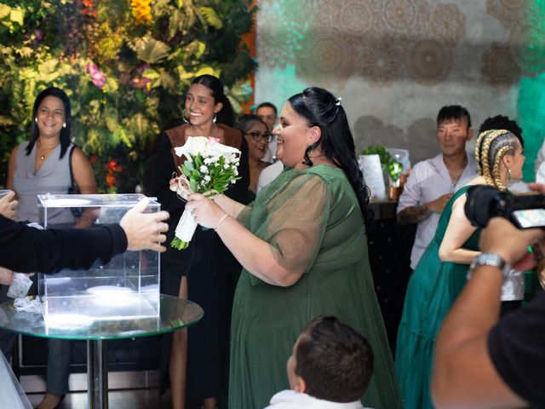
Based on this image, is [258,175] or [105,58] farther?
[105,58]

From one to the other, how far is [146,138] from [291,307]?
13.7ft

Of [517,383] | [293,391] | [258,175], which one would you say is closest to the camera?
[517,383]

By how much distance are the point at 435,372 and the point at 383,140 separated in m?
6.74

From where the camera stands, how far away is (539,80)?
328 inches

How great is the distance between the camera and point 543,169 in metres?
4.97

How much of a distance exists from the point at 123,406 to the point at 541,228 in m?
3.90

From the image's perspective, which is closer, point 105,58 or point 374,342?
point 374,342

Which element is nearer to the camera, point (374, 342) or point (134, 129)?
point (374, 342)

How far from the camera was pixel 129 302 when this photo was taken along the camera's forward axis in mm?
3043

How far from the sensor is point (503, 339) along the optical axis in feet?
4.39

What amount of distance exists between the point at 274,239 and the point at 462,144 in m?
3.06

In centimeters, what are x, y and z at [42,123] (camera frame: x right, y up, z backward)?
(-143, 50, -515)

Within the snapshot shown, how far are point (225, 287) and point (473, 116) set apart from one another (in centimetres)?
442

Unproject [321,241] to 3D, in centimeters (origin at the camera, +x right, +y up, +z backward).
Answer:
(17, -13, -292)

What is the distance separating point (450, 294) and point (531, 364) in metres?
2.70

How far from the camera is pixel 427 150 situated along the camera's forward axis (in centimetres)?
822

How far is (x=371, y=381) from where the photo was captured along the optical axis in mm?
3023

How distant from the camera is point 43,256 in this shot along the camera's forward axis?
2.26 m

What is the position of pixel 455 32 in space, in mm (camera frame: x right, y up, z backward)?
(1813, 1703, -8234)

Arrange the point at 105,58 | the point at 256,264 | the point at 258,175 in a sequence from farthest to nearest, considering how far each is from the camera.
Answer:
1. the point at 105,58
2. the point at 258,175
3. the point at 256,264

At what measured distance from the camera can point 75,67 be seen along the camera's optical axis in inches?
264

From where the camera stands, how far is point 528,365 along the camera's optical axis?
4.29 feet
